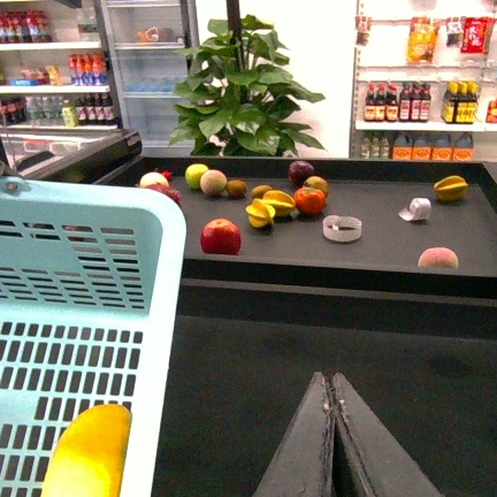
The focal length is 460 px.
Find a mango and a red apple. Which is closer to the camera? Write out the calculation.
Mango: at (81, 488), depth ≈ 36.0 cm
Red apple: at (222, 235), depth ≈ 104.7 cm
Comparison: 36.0 < 104.7
Answer: mango
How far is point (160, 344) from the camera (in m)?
0.302
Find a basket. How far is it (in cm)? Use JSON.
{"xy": [45, 282], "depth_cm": 44.2}
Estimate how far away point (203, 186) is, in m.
1.411
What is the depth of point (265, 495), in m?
0.066
